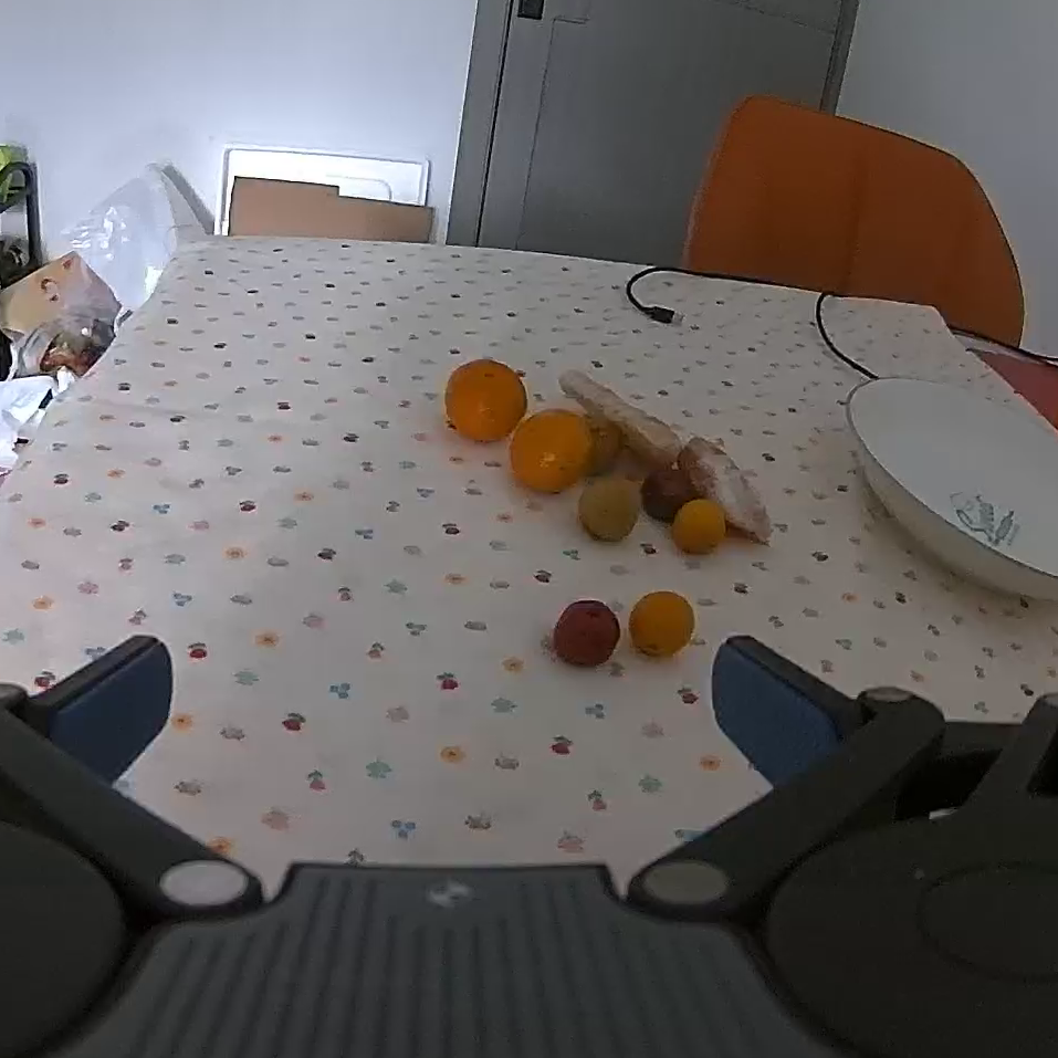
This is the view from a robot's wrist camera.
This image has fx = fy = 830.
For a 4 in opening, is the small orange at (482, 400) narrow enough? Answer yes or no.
yes
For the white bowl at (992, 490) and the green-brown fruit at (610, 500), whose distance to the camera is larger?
white bowl
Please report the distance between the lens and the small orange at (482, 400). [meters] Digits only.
0.41
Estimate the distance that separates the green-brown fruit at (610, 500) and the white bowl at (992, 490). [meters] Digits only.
0.28
